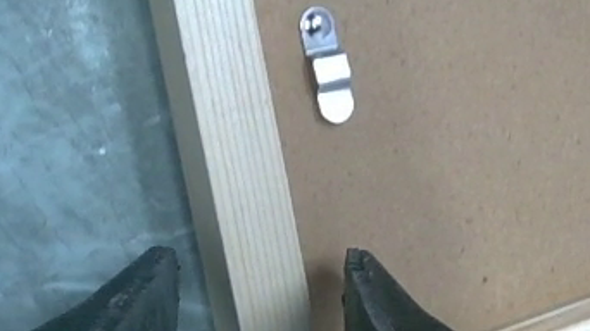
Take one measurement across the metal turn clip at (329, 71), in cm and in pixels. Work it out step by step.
Physical size ≈ 2.5 cm
Endpoints: (314, 7), (342, 122)
Apparent size = √((342 − 314)² + (122 − 7)²) = 118 px
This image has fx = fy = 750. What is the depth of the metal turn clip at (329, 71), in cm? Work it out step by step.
Distance from the camera = focal length × physical size ÷ apparent size = 750 × 2.5 ÷ 118 = 15.9 cm
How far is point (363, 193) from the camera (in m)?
0.16
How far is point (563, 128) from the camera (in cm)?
17.7
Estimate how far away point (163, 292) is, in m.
0.13
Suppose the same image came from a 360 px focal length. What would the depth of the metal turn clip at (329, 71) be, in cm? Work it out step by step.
Distance from the camera = focal length × physical size ÷ apparent size = 360 × 2.5 ÷ 118 = 7.6 cm
